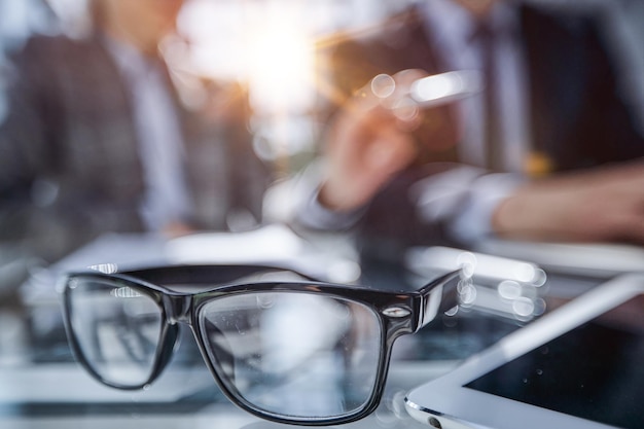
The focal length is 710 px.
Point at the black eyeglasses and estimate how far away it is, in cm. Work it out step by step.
Pixel: (251, 333)
Endpoints: (66, 318), (449, 309)
Size in pixels = √((449 - 66)² + (318 - 309)²) = 383 px
Physical size ≈ 14.0 cm
Depth = focal length · physical size / size in pixels = 710 · 14.0 / 383 = 26.0 cm
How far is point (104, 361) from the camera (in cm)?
27.3
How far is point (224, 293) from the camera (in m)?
0.24
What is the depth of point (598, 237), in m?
0.36
